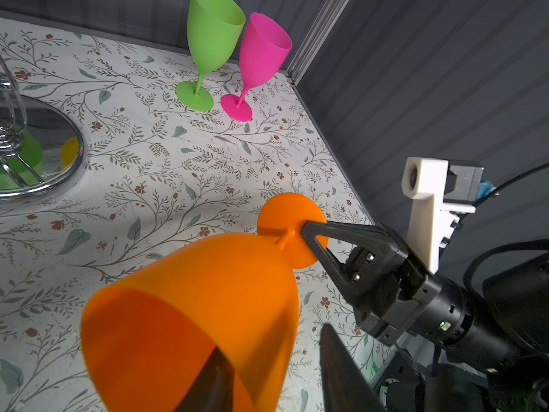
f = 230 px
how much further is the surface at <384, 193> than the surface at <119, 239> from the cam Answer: 12.9 in
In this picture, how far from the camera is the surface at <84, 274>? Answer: 10.4 in
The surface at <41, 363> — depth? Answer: 8.6 in
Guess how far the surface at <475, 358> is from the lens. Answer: 7.8 in
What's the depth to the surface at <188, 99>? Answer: 18.1 in
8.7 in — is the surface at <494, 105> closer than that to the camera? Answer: no
